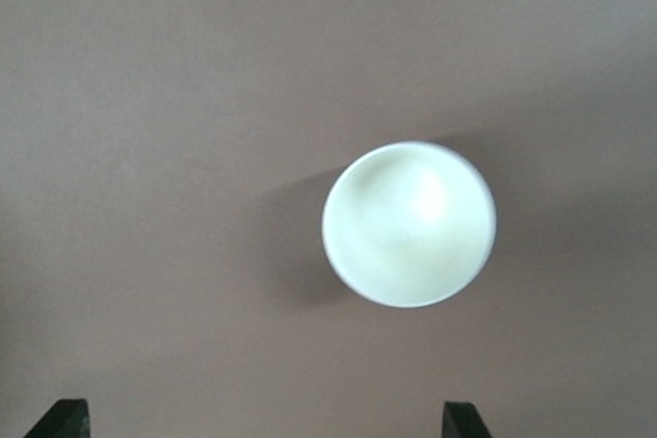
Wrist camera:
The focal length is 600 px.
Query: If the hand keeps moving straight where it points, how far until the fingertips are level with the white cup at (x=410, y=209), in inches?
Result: 7.5 in
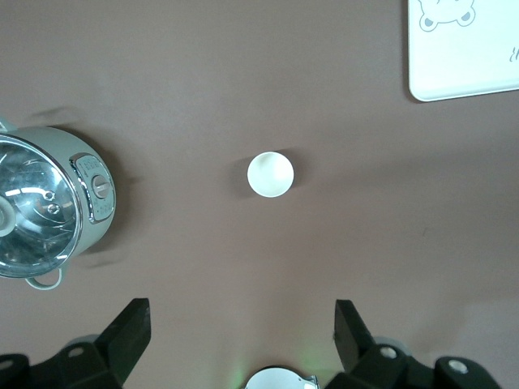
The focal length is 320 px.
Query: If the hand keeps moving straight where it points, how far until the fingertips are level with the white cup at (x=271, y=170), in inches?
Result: 17.0 in
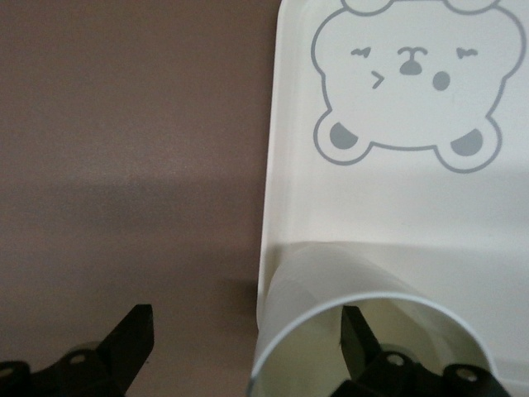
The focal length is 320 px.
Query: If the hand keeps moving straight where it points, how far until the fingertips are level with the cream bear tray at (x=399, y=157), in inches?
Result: 0.5 in
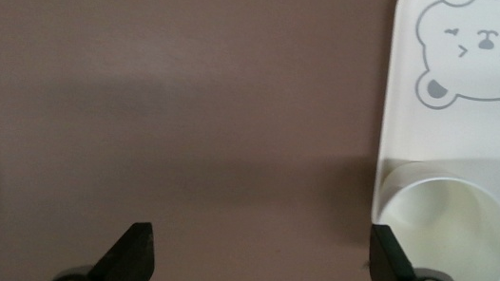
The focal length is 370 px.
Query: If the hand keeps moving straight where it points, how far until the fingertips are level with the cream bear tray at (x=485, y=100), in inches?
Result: 4.6 in
